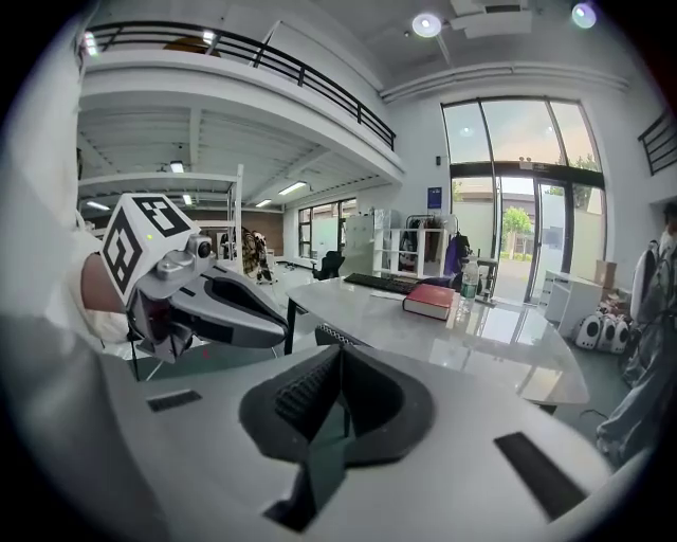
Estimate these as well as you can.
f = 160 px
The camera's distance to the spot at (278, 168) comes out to 11ft.
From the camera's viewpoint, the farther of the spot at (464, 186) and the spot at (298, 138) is the spot at (464, 186).
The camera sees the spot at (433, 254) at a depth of 9ft.
